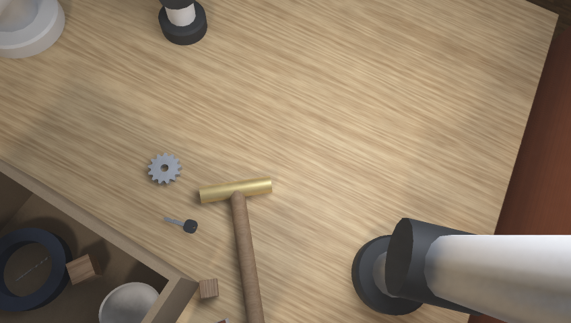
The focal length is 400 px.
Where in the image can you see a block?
(209, 289)

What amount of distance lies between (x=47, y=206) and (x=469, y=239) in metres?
0.58

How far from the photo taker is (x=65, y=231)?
59.5cm

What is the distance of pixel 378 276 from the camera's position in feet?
1.81

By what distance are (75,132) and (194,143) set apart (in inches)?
7.58

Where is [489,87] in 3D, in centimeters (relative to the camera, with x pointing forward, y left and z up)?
(73.9, -37.8, 13.6)

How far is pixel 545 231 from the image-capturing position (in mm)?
591

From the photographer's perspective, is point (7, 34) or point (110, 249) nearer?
point (110, 249)

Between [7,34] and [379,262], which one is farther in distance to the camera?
[7,34]

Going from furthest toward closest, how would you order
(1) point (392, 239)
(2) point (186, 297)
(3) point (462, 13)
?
(3) point (462, 13), (2) point (186, 297), (1) point (392, 239)

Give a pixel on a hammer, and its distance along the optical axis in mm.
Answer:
(242, 235), 591 mm

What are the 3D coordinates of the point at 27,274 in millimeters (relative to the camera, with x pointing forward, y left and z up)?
(571, 368, -162)

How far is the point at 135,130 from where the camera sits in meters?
0.66

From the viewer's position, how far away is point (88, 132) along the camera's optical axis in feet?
2.14

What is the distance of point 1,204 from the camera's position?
1.838 ft

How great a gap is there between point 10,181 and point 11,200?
0.04m

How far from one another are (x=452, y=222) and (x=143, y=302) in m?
0.49

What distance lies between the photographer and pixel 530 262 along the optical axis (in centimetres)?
24.5

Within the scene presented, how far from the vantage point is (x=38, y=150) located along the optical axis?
635 millimetres

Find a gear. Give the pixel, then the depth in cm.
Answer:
(163, 163), 63.0 cm
